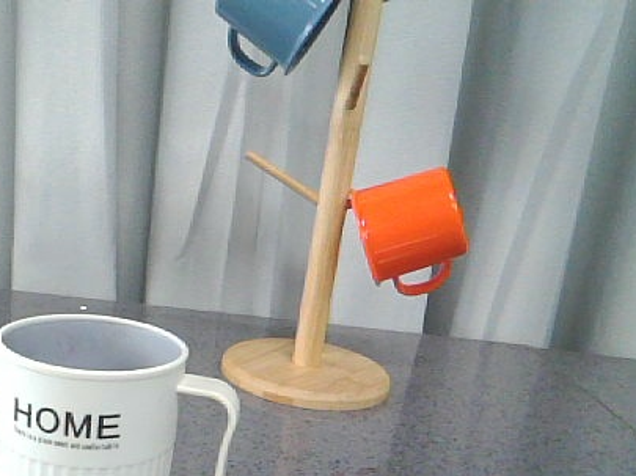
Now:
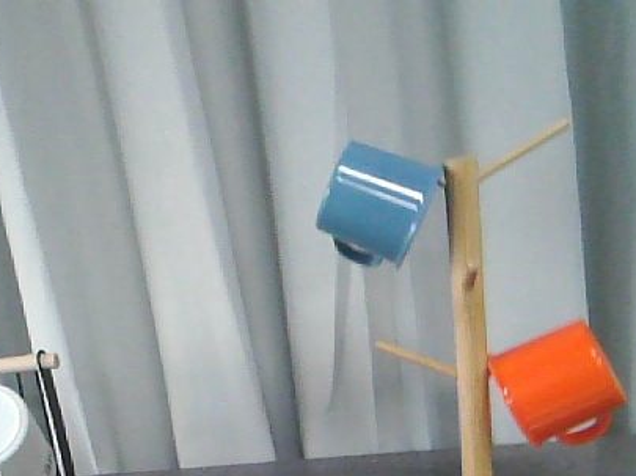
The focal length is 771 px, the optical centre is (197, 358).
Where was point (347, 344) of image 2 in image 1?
[213, 191]
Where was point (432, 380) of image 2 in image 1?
[285, 248]
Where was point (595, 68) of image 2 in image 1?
out of view
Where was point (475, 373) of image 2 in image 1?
[336, 198]
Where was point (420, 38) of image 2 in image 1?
out of view
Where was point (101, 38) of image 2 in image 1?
out of view
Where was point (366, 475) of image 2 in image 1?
[204, 323]
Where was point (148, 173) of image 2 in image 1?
out of view
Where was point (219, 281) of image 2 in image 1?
[96, 91]
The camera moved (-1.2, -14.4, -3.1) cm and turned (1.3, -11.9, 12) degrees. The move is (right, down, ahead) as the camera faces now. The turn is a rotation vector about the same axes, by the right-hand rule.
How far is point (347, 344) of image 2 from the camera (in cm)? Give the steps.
Same point in image 1: (213, 191)
Lens distortion: small
Corrected for the turn = (213, 191) rotated by (-1.3, 11.9, -12) degrees = (340, 189)
Parallax in y = 189 - 344 = -155 px
Pixels from centre = 189 - 358 = -169 px
Depth = (focal length · move down - pixels from centre · move ahead) / parallax = (771 · (-14.4) - (-169) · (-3.1)) / (-155) = (-11102.4 - 523.9) / (-155) = -11626.3 / (-155) = 75.0 cm
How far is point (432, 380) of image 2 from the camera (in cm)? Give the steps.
Same point in image 1: (285, 248)
Lens distortion: small
Corrected for the turn = (285, 248) rotated by (-1.3, 11.9, -12) degrees = (427, 228)
Parallax in y = 228 - 380 = -152 px
Pixels from centre = 228 - 358 = -130 px
Depth = (focal length · move down - pixels from centre · move ahead) / parallax = (771 · (-14.4) - (-130) · (-3.1)) / (-152) = (-11102.4 - 403) / (-152) = -11505.4 / (-152) = 75.7 cm
